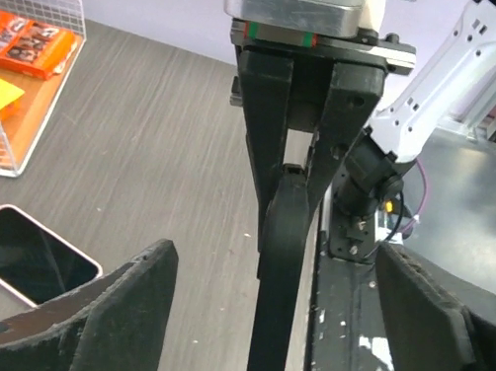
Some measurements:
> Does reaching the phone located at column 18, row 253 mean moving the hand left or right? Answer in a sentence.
Relative to the gripper, the phone located at column 18, row 253 is on the left.
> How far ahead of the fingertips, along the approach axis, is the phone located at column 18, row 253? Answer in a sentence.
The gripper's remaining advance to be level with the phone located at column 18, row 253 is 17.7 centimetres.
